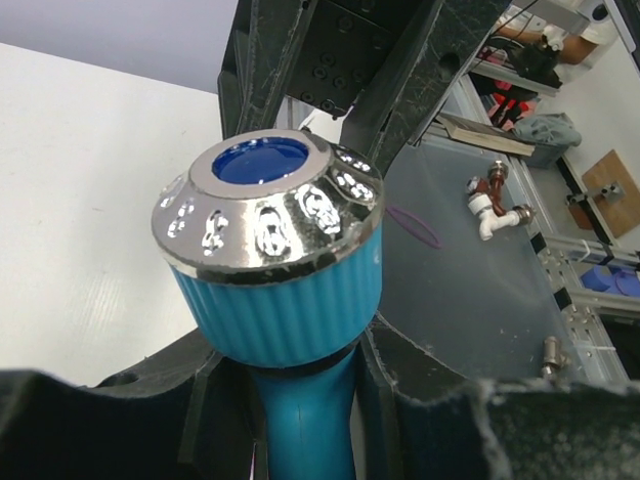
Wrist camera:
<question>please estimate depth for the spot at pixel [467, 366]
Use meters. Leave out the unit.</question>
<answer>0.603</answer>
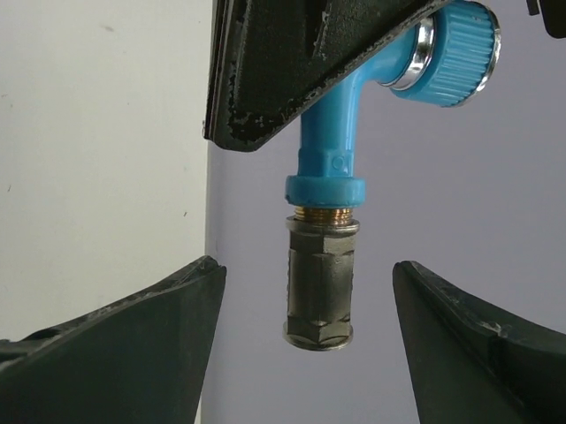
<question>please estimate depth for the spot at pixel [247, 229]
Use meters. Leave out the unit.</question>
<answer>0.807</answer>
